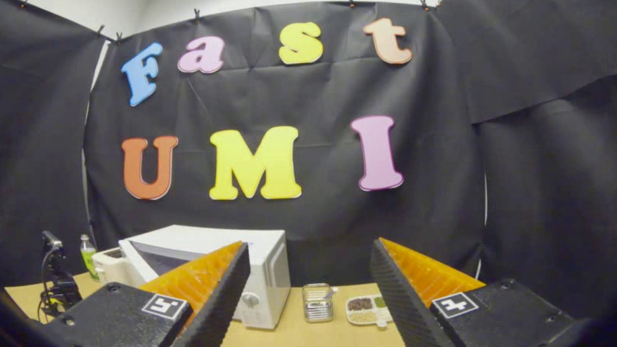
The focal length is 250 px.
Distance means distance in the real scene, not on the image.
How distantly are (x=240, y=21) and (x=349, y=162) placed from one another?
3.019 ft

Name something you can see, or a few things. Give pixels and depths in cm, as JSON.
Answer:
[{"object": "small jar", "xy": [317, 301], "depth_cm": 57.5}, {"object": "small divided tray", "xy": [367, 309], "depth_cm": 59.1}]

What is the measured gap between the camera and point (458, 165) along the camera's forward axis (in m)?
0.87

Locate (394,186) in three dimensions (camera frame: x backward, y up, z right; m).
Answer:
(-0.900, -0.061, 0.326)

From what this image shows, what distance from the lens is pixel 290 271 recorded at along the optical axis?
35.93 inches

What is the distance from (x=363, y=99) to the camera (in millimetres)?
922

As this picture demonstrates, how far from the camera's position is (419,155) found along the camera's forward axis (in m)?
0.91

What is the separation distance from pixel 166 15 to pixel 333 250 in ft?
6.54

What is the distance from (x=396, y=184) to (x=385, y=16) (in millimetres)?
876

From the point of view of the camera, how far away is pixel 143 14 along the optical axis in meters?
1.26

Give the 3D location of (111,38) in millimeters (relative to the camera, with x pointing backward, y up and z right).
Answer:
(-966, 940, -1273)

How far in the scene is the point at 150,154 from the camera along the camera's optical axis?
947mm

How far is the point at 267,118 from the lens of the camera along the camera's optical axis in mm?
958

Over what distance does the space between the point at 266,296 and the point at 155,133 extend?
921mm

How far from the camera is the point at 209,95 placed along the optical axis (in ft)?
3.16
